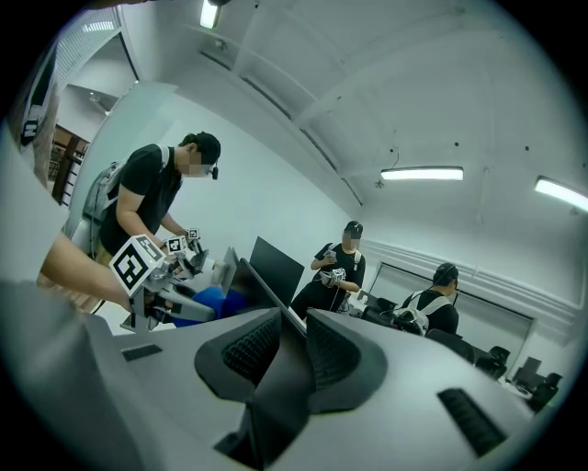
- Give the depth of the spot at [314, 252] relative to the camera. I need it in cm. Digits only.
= 285
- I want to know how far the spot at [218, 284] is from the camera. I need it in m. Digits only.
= 0.96
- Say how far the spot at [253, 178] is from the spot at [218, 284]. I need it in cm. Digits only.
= 160
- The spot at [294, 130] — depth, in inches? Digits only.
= 88
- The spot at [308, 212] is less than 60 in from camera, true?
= no
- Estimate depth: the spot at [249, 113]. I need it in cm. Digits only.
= 178
